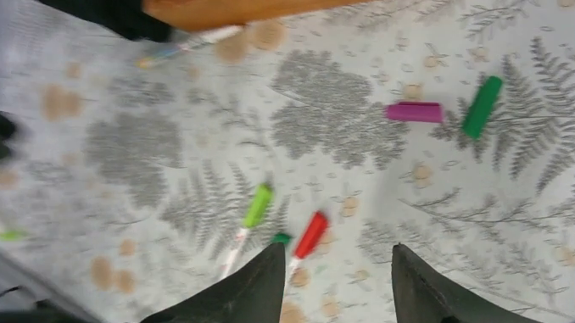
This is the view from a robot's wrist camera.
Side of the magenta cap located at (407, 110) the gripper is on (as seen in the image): left
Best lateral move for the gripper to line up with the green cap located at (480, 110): right.
